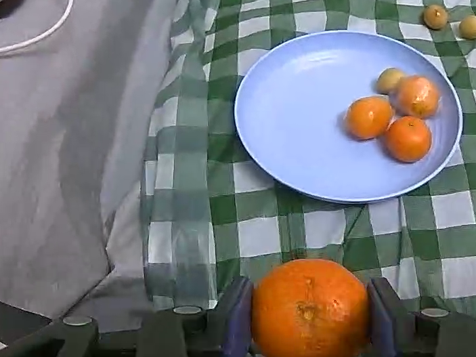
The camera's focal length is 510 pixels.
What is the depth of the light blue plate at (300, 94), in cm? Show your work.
True size ≈ 19.8 cm
Opposite edges: (233, 117), (462, 117)
Size in the image = 462 - 233 = 229 px
Depth = focal length * true size / size in the image = 510 * 19.8 / 229 = 44.1 cm
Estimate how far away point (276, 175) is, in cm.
38.8
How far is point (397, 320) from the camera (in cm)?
10.9
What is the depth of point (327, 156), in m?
0.43
